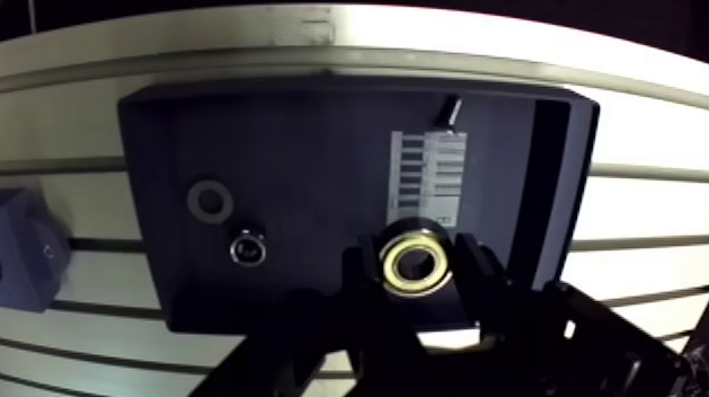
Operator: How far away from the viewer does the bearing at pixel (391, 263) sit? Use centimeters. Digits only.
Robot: 17.6
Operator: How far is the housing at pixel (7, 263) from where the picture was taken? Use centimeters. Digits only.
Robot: 19.2
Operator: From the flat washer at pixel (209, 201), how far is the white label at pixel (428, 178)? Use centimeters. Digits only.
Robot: 10.7
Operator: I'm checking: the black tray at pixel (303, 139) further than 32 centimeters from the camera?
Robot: No.
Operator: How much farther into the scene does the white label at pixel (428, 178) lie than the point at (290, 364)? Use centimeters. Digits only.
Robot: 9.7
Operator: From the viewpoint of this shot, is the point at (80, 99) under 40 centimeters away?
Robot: Yes.
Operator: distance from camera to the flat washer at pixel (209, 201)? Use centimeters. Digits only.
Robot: 20.2
